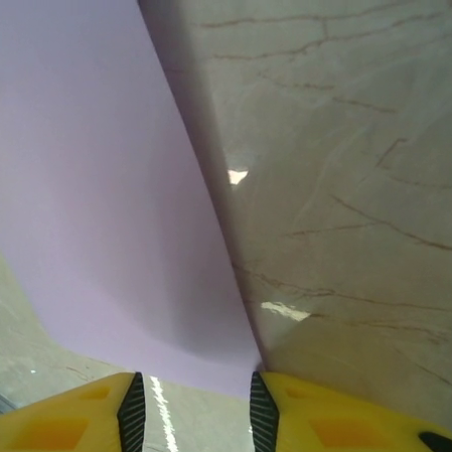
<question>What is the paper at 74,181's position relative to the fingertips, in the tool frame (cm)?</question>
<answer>left: 2.9; up: 4.4; forward: 2.3</answer>
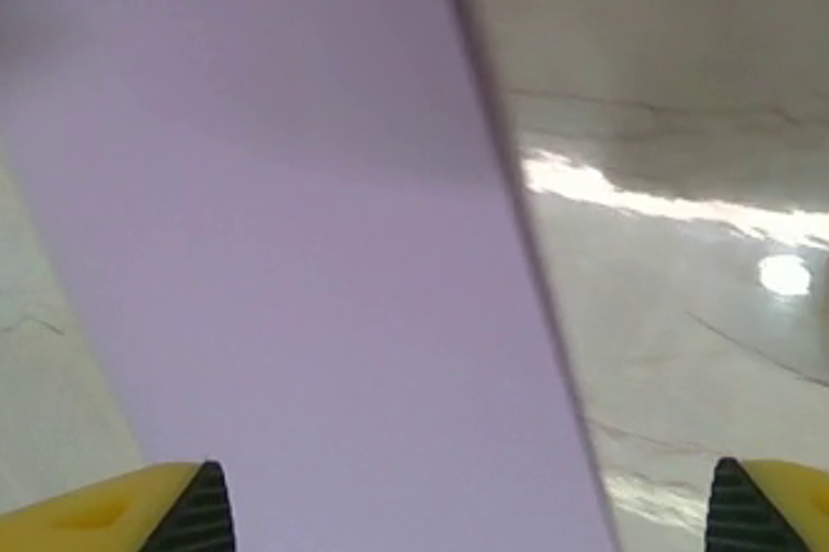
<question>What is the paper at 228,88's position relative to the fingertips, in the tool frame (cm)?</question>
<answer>left: 3.3; up: 1.8; forward: 5.9</answer>
